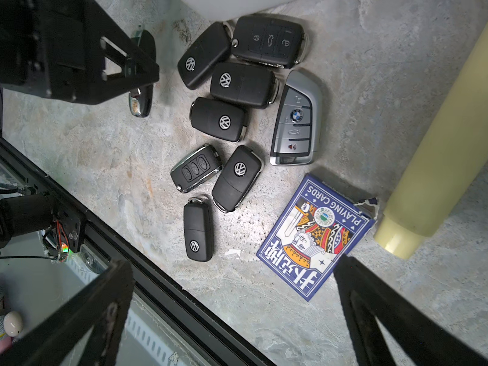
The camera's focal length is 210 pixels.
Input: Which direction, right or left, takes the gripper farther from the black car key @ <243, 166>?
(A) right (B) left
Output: (B)
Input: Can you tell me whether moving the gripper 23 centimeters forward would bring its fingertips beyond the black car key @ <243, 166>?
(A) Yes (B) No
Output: (A)
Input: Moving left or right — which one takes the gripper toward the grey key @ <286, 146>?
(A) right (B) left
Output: (A)
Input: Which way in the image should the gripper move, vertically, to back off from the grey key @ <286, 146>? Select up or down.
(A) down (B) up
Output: (A)
